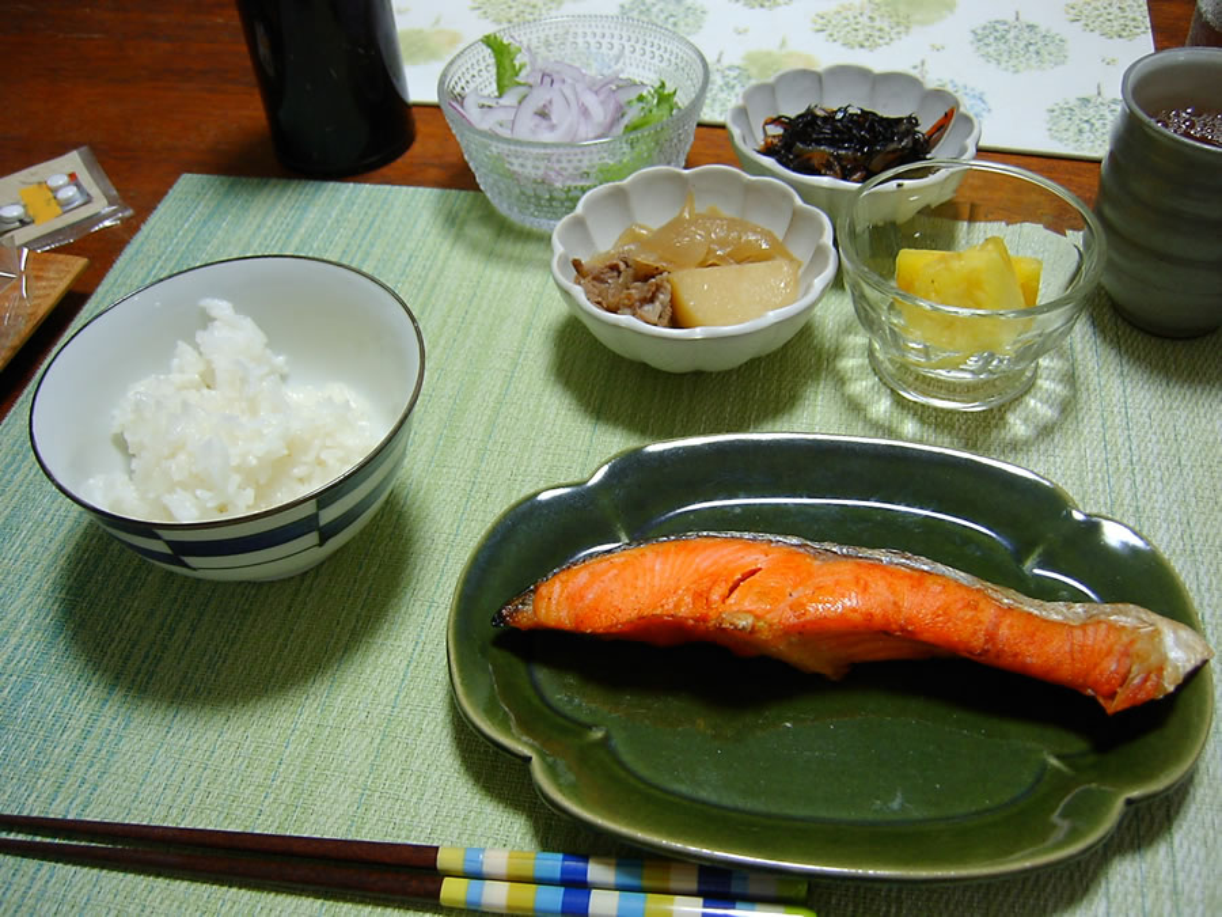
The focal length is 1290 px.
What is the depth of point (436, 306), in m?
0.52
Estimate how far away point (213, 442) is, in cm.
38.3
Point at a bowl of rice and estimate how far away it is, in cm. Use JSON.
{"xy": [234, 413], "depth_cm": 41.5}
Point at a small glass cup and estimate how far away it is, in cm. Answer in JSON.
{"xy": [980, 328], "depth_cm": 43.1}
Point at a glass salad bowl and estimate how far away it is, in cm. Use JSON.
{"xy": [541, 151], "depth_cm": 51.5}
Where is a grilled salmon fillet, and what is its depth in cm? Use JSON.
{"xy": [857, 614], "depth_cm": 36.4}
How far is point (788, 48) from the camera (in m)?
0.63
